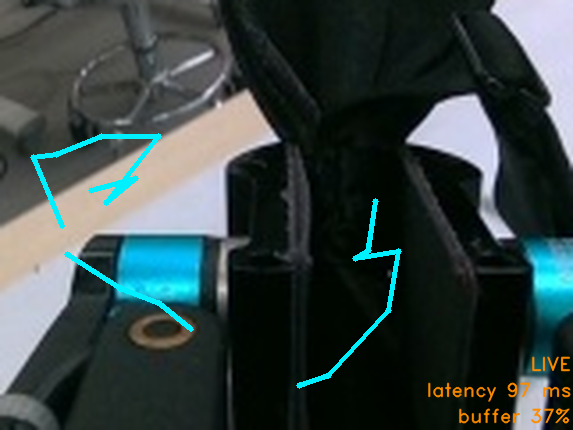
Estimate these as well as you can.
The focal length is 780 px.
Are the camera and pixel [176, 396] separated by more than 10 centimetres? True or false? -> False.
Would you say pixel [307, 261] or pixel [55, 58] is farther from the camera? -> pixel [55, 58]
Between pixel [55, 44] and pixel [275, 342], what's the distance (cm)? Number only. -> 204.2
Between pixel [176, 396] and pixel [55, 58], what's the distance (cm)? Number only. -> 198.1
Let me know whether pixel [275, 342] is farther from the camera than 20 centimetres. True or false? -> False.
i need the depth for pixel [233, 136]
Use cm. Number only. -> 47.6
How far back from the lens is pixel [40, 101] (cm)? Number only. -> 177.8
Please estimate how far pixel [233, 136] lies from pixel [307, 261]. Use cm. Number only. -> 39.5
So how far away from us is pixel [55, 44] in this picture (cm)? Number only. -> 198.1
